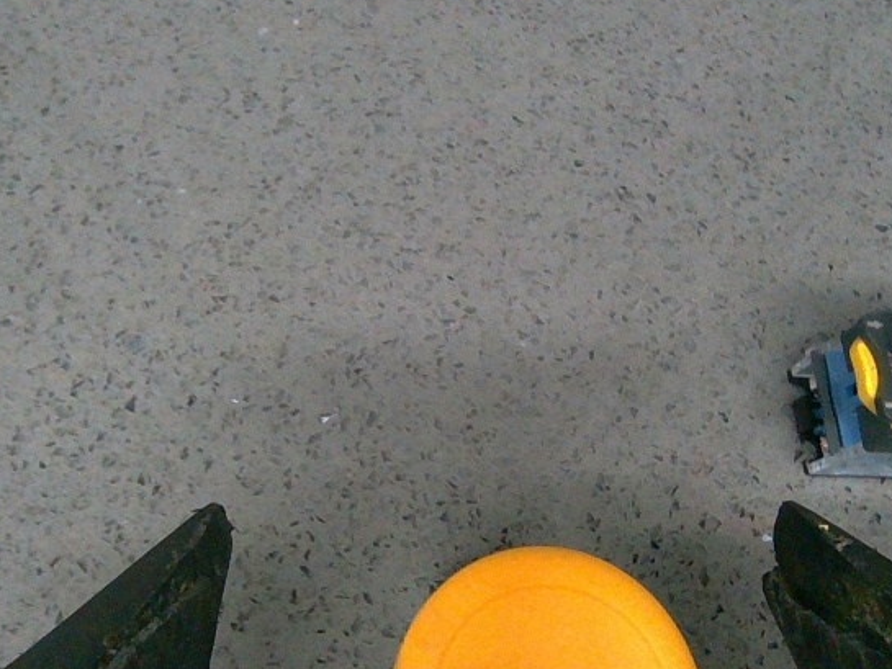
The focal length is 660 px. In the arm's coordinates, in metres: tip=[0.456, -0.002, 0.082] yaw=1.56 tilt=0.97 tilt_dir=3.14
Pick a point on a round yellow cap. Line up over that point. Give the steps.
Round yellow cap: pixel (545, 655)
Going straight down, the gripper lands at: (466, 572)
Error right in the picture ≈ 0.005 m
Error up in the picture ≈ -0.021 m
Picture right, in the arm's axes = (cos(yaw), sin(yaw)) = (cos(1.56), sin(1.56)) = (0.011, 1.000)
Picture up, in the arm's axes = (-sin(yaw), cos(yaw)) = (-1.000, 0.011)
Move = error right × picture right + error up × picture up = 0.005 × (0.011, 1.000) + (-0.021) × (-1.000, 0.011) = (0.021, 0.005) m
Target = tip + move = (0.456, -0.002) + (0.021, 0.005) = (0.477, 0.003) m
Distance to move = √(0.021² + 0.005²) = 0.022 m
Lined up to begin with (within 0.02 m)? 0.022 ≥ 0.02, so no
